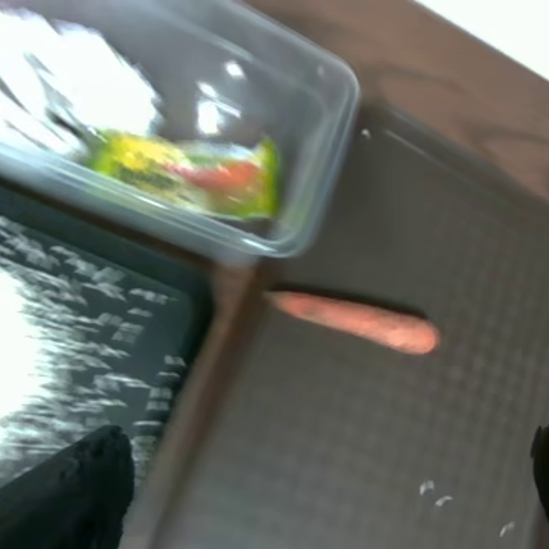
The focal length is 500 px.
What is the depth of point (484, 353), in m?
0.416
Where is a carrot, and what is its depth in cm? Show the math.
Location: (403, 333)
Opposite edges: (270, 299), (437, 341)
Apparent size = √((437 − 270)² + (341 − 299)²) = 172 px
True size ≈ 13.5 cm
Depth = focal length × true size / apparent size = 500 × 13.5 / 172 = 39.2 cm
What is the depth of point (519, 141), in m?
0.475
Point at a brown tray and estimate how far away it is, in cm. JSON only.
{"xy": [351, 424], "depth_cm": 36.5}
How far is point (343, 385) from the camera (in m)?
0.368
